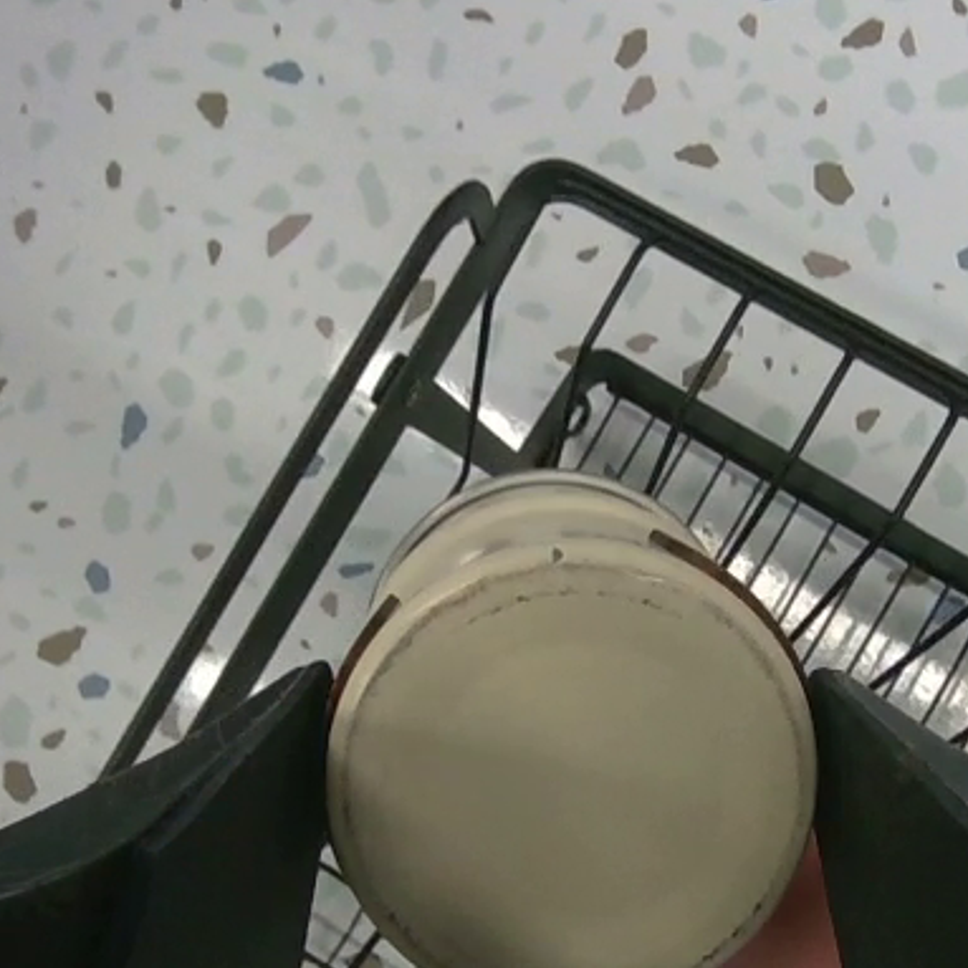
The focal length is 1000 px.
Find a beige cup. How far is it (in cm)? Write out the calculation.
Pixel: (562, 759)
Edge pixels: (350, 653), (800, 855)
Apparent size = √((800 - 350)² + (855 - 653)²) = 493 px
Actual size ≈ 6.3 cm
Distance from the camera = focal length × actual size / apparent size = 1000 × 6.3 / 493 = 12.8 cm
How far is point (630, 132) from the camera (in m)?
0.455
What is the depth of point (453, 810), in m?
0.125
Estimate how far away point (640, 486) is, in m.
0.443
